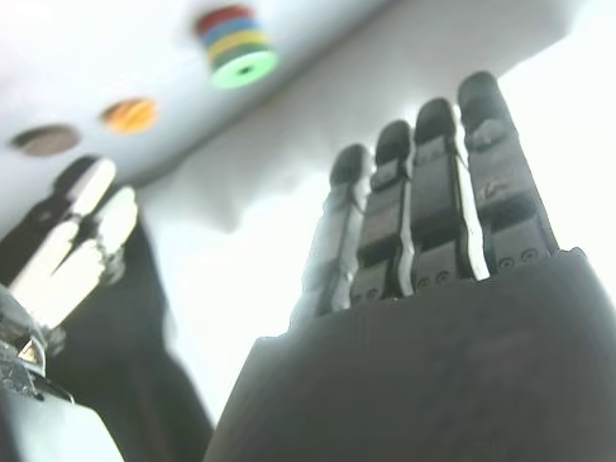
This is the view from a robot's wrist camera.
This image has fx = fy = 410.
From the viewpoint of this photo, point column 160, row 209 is 57 cm away.
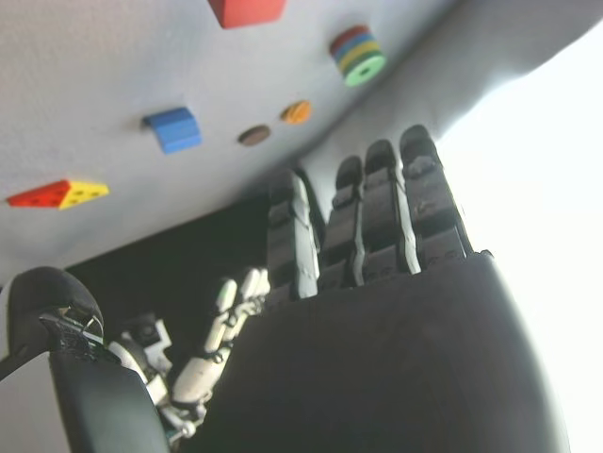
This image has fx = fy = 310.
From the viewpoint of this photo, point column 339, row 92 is 42 cm away.
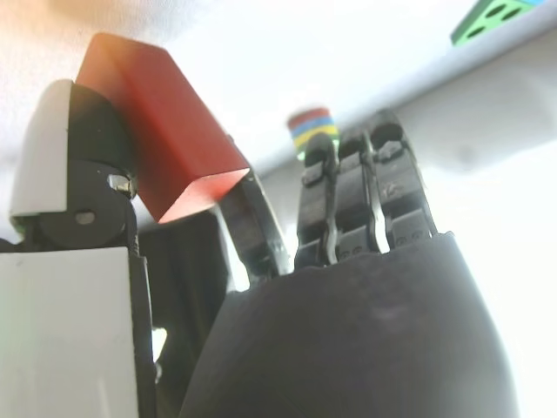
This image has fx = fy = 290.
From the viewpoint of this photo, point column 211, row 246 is 71 cm away.
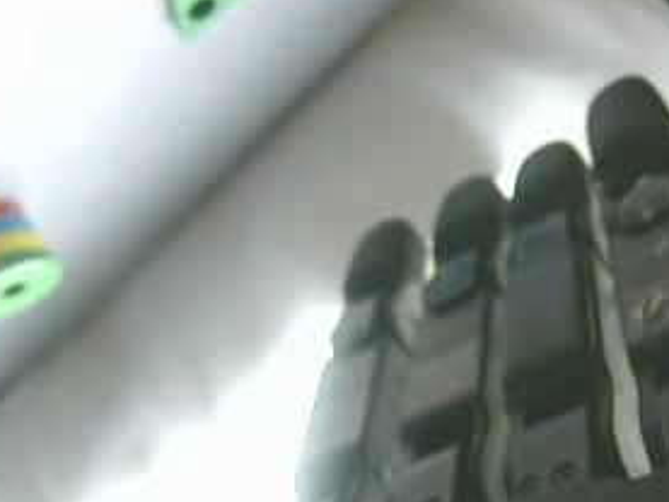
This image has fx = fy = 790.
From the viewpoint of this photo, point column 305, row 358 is 44 cm away.
